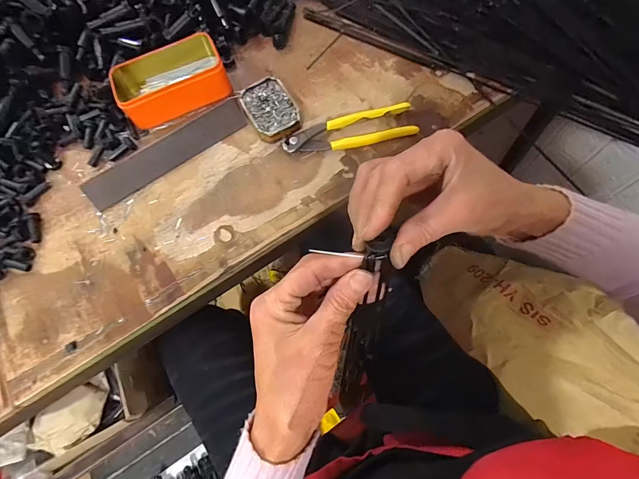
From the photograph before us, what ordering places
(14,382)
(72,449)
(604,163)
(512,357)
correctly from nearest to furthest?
(14,382) → (604,163) → (512,357) → (72,449)

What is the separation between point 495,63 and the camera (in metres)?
0.452

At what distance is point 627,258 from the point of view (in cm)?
30.2

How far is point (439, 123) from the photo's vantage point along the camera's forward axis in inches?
17.20

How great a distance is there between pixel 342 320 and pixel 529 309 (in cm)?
67.4

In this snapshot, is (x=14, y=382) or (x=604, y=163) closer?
(x=14, y=382)

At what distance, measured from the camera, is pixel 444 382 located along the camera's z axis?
488mm

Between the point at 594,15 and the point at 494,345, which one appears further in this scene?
the point at 494,345

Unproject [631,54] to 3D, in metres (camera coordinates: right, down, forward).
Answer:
(0.346, -0.205, 0.384)

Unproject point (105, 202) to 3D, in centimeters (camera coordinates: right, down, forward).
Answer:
(-27.0, -4.7, 43.8)

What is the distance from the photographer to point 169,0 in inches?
19.66

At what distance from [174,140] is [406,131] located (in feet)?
0.985

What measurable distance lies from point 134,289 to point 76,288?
0.070 m

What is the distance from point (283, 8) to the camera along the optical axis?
20.41 inches

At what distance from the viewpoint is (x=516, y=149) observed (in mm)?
764

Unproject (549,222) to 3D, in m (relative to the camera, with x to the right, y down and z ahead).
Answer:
(0.168, -0.013, 0.253)

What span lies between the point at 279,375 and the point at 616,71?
0.486 metres

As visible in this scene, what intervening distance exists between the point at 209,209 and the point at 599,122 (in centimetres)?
48.8

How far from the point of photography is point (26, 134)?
46.7cm

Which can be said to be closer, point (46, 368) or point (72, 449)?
point (46, 368)

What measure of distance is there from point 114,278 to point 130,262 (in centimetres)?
2.5

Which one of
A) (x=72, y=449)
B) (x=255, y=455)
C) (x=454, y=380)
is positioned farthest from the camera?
(x=72, y=449)

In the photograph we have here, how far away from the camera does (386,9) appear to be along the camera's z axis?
47.9 cm
